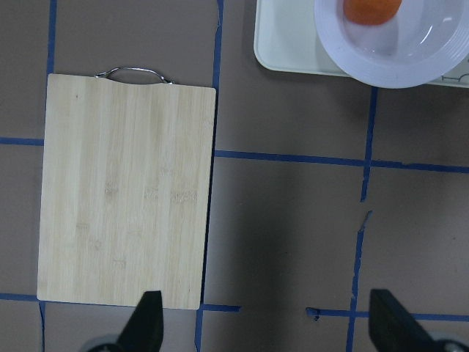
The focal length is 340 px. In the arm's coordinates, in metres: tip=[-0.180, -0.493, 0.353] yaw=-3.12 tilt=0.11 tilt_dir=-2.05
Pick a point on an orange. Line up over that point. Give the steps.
Orange: at (360, 11)
Going straight down, the gripper lands at: (234, 210)
Gap right in the image ≈ 0.170 m
Gap up in the image ≈ 0.266 m
Image right, in the arm's axes = (cos(yaw), sin(yaw)) = (cos(-3.12), sin(-3.12)) = (-1.000, -0.022)
Image up, in the arm's axes = (-sin(yaw), cos(yaw)) = (0.022, -1.000)
Move = gap right × image right + gap up × image up = 0.170 × (-1.000, -0.022) + 0.266 × (0.022, -1.000) = (-0.164, -0.270) m
Target = tip + move = (-0.180, -0.493) + (-0.164, -0.270) = (-0.344, -0.763) m
Distance to move = √((-0.164)² + (-0.270)²) = 0.316 m
Lined up before the move (within 0.02 m)? 0.316 ≥ 0.02, so no
